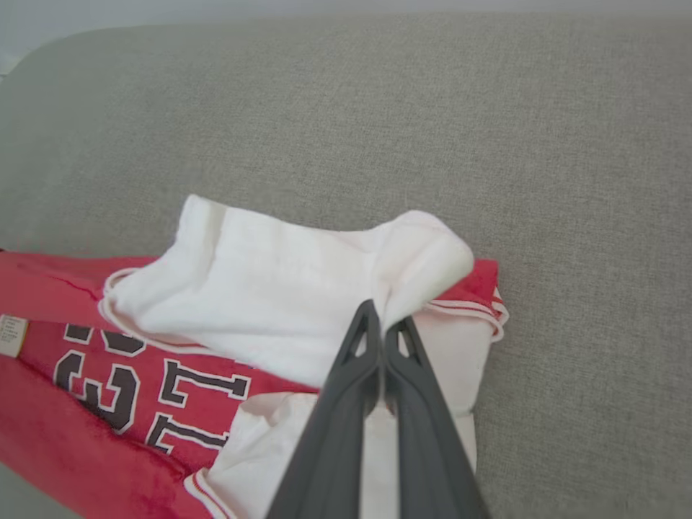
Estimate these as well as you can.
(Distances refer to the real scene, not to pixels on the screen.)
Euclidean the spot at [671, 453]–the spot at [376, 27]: 13.9 in.
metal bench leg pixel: Not in the image.
